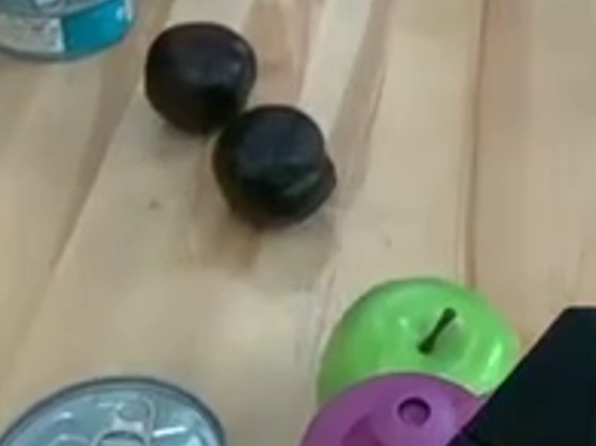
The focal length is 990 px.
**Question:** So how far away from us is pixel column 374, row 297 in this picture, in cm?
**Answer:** The camera is 38.6 cm from pixel column 374, row 297.

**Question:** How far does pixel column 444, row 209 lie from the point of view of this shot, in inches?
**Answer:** Close to 20.0 in.

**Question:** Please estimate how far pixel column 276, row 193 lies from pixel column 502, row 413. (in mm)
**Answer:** I'd say 399 mm.

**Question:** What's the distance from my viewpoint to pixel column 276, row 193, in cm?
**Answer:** It's 47.4 cm away.

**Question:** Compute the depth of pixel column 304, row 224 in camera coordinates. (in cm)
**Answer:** It's 50.3 cm away.

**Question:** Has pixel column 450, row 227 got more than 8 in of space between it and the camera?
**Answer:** yep

